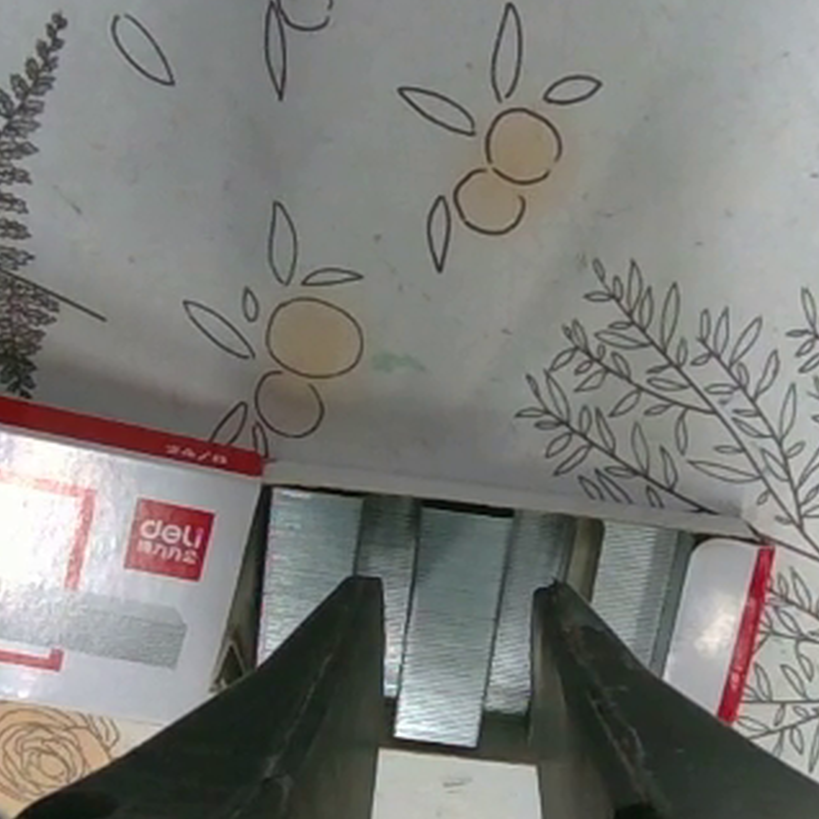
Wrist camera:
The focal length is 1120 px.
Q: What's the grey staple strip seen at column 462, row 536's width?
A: 0.5 in
